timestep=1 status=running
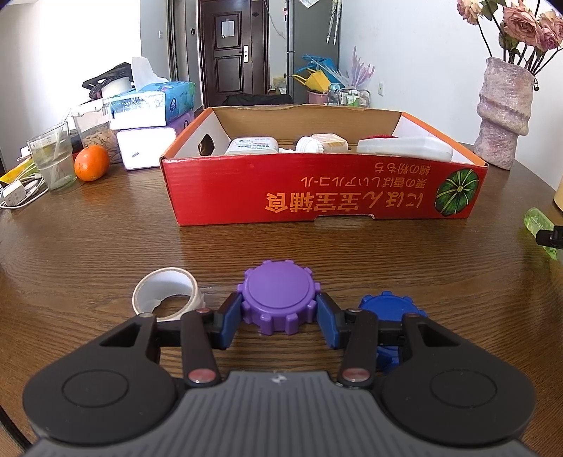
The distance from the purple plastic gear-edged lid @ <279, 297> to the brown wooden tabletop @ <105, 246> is 186 mm.
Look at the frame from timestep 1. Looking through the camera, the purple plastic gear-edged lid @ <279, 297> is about 141 mm away.
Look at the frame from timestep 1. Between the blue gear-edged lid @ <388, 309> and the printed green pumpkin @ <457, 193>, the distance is 167 mm.
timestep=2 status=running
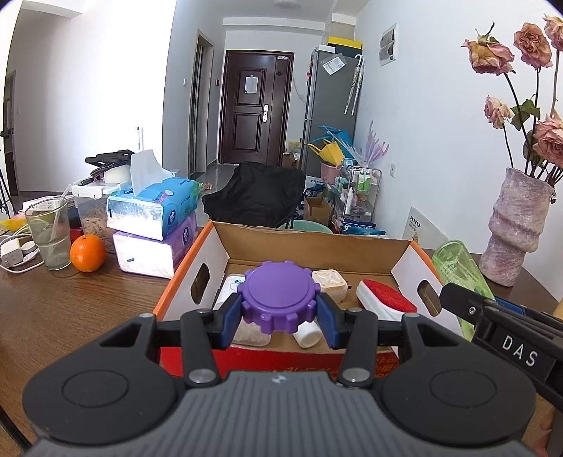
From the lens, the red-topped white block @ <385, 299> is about 262 mm away.
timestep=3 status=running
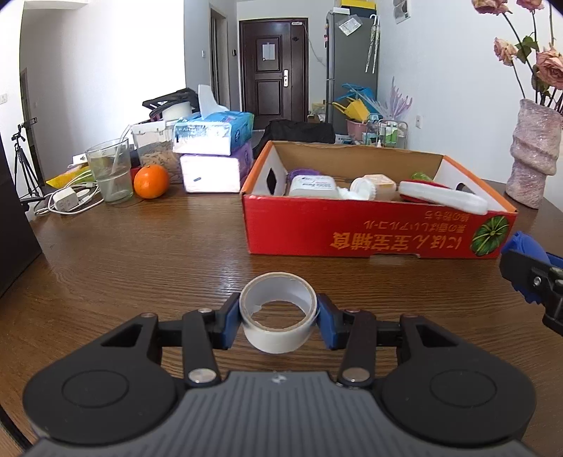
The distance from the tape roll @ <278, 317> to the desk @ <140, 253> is 183 mm.
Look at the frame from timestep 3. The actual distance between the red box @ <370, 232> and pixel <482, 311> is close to 143 mm.
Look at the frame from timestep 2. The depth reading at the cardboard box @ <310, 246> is 394 mm.
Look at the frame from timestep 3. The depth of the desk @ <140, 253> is 278 mm.
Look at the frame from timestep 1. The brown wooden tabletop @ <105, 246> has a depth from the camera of 215 mm.
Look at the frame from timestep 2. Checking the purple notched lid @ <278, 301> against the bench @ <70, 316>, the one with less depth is the purple notched lid.
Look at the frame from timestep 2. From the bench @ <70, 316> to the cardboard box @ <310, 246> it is 358 mm.
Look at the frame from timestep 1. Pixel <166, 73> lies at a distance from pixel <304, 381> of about 3382 mm.
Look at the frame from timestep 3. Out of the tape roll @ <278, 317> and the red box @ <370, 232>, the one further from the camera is the red box.
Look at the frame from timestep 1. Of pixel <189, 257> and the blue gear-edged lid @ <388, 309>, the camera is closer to the blue gear-edged lid @ <388, 309>.
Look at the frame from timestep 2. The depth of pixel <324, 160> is 2531 mm.
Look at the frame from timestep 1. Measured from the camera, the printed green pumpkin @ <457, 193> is 225 mm away.
